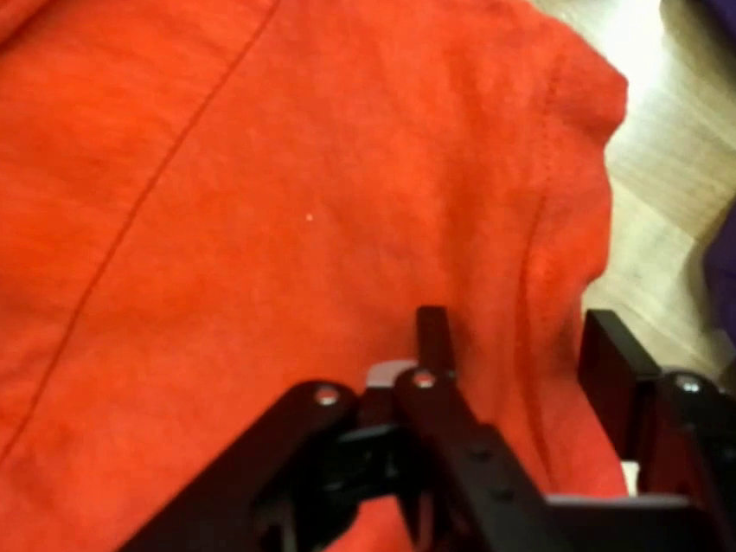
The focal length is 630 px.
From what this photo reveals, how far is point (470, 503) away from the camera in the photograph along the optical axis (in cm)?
8.3

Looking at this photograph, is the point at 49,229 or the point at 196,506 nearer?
the point at 196,506

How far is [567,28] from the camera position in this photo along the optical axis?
155 mm

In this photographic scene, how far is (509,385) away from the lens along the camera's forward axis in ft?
0.543

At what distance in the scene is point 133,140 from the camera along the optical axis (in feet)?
0.557

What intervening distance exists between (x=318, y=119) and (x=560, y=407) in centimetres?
10.0

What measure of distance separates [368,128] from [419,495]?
0.099m

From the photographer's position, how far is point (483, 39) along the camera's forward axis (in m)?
0.163

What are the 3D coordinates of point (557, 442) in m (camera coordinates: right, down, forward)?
(0.051, 0.045, 0.166)

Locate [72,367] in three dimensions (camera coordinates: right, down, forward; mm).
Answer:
(-79, 25, 176)

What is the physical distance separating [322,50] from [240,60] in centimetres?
2.1

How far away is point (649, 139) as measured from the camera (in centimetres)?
17.3

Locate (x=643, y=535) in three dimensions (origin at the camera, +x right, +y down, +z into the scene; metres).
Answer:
(0.038, 0.036, 0.085)

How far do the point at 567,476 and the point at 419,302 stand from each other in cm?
6.2

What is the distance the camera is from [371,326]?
0.176 m

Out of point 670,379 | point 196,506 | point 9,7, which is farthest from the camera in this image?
point 9,7

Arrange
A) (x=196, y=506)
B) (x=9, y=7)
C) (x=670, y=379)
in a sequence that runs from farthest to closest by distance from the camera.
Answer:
(x=9, y=7), (x=670, y=379), (x=196, y=506)

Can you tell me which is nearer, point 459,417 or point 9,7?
point 459,417

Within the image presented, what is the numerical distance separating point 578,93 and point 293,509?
4.70 inches

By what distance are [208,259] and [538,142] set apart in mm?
92

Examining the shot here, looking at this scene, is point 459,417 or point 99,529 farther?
point 99,529

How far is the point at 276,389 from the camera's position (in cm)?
17.9

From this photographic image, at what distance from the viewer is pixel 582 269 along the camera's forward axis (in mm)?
159
